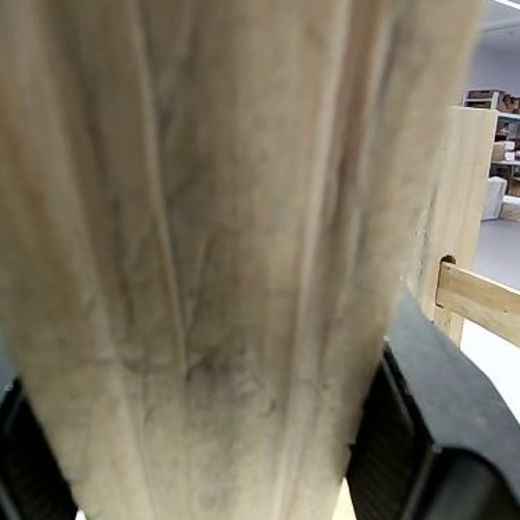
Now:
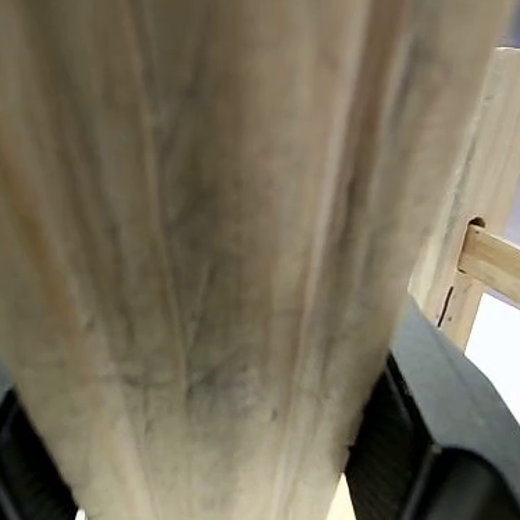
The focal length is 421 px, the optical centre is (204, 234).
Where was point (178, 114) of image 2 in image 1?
moved
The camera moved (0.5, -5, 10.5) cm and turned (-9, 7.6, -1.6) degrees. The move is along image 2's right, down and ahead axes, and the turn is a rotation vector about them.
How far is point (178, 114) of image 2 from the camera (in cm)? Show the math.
Match in image 1: it moved, so can't triangulate
Estimated depth ≈ 4.7 cm
